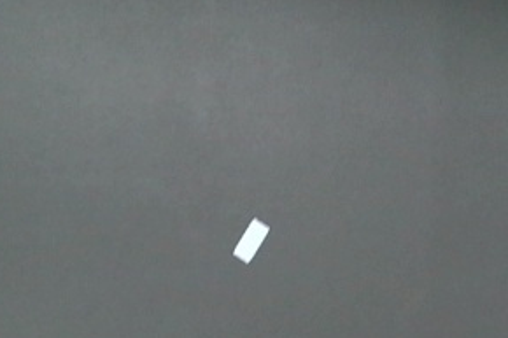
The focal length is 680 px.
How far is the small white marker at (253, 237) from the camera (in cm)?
61.8
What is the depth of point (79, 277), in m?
0.623
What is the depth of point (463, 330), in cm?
62.5
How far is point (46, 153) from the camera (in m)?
0.613
